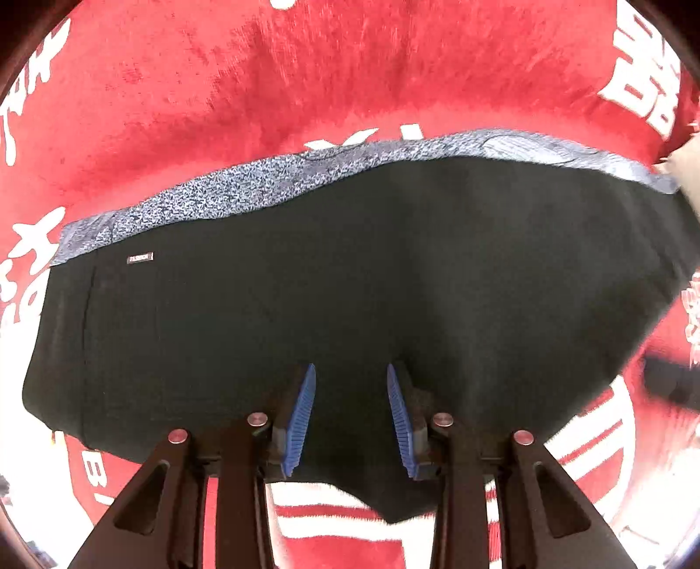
> Seen from the camera, which is farther off, point (450, 169) or point (217, 357)?
point (450, 169)
> I need to know which is nearer the camera, point (547, 322) or point (327, 88).
point (547, 322)
> Report the depth value at point (284, 237). Report lengths in centimeters. No need to be exact.
16 cm
> Where along the depth axis is point (352, 385), counting from the camera? Report lengths in centimeters. No need to be exact.
13 cm
> does point (141, 426) exceed 8 cm in distance from the camera
yes
